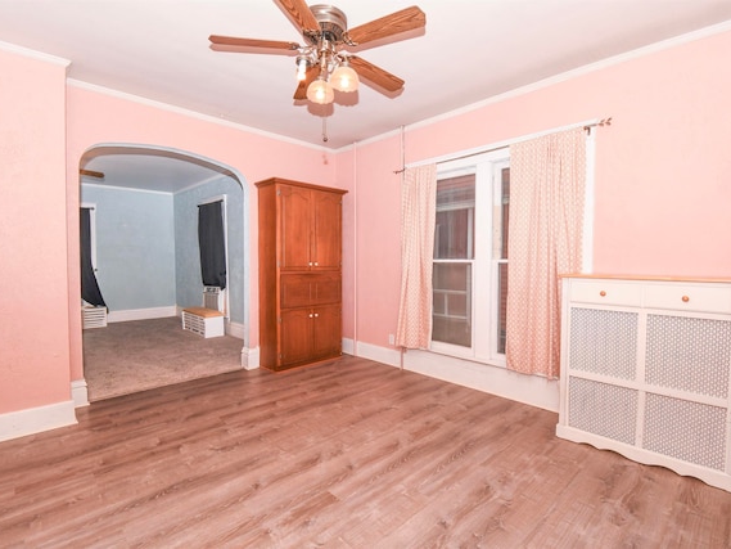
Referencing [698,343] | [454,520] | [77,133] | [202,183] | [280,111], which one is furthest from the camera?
[202,183]

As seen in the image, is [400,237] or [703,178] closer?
[703,178]

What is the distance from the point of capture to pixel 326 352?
452 centimetres

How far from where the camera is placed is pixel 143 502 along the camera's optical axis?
1882 mm

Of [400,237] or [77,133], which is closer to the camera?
[77,133]

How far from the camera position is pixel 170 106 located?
139 inches

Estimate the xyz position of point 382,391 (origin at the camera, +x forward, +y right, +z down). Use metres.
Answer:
(3.53, 0.16, 1.14)

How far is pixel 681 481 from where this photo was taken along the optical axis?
2.17 metres

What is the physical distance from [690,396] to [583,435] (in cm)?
67

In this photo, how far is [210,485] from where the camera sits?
2.04 meters

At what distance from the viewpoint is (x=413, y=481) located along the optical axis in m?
2.13

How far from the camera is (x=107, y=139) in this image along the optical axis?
10.4 ft

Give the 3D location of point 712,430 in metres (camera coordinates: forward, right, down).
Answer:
(2.14, 1.97, 0.89)

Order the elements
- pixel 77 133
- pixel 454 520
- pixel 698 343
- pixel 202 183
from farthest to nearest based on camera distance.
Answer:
pixel 202 183 > pixel 77 133 > pixel 698 343 > pixel 454 520

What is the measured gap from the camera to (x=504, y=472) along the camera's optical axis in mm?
2236

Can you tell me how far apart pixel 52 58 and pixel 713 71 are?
4.65m

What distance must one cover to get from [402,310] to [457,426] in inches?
60.5

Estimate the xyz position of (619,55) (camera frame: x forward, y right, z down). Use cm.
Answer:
(277, 189, -163)

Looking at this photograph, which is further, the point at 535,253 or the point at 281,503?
the point at 535,253

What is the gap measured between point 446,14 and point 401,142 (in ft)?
6.40

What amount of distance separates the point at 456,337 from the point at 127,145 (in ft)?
12.3

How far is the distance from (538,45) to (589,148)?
87 centimetres

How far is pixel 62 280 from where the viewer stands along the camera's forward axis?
2.71 metres
